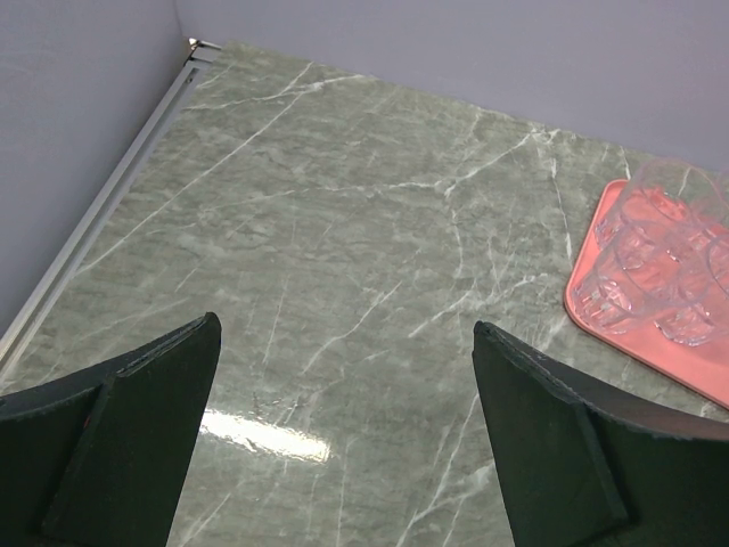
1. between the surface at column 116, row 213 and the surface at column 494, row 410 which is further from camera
The surface at column 116, row 213
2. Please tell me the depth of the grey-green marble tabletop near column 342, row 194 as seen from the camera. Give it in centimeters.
48.1 cm
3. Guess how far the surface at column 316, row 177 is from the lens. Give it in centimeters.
48.7 cm
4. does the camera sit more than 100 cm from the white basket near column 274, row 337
Can't see any white basket
